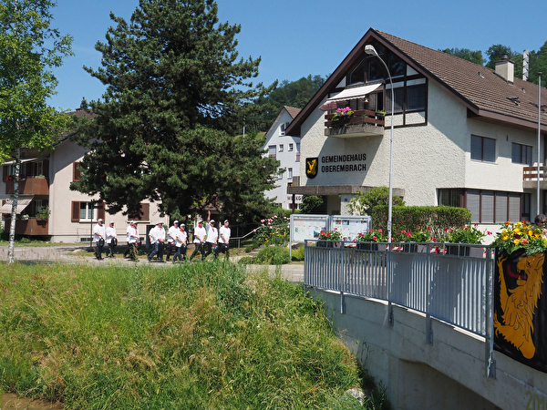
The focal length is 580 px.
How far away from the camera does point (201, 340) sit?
10.8 m

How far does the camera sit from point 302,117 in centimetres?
2984

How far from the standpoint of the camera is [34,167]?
41250 millimetres

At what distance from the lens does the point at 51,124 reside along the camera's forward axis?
21.0m

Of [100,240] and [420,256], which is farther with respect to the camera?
[100,240]

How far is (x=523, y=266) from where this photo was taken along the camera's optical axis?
6.20 m

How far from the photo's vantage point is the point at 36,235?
39.5 metres

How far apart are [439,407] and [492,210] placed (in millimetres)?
17414

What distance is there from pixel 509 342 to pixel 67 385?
7630mm

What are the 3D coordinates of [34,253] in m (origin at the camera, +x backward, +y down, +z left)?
(-19.83, 1.68, 8.25)

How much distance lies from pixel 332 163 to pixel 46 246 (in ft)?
59.5

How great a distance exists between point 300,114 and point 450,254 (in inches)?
882

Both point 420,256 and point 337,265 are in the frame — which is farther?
point 337,265

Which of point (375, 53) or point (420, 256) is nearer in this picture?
point (420, 256)

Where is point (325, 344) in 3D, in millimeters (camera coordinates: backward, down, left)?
(-11359, 2763, -1017)

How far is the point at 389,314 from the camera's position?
10.4 metres

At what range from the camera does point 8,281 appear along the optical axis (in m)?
14.2

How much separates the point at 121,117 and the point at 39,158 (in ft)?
54.3

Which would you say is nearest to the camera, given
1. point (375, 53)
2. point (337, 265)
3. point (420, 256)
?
point (420, 256)

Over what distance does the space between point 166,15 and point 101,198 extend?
9233mm

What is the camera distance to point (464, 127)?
23734 millimetres

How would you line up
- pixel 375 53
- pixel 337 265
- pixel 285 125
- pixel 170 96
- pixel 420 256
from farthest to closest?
pixel 285 125
pixel 170 96
pixel 375 53
pixel 337 265
pixel 420 256

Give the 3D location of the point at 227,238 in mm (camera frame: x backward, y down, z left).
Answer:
(-21672, 1253, 1734)
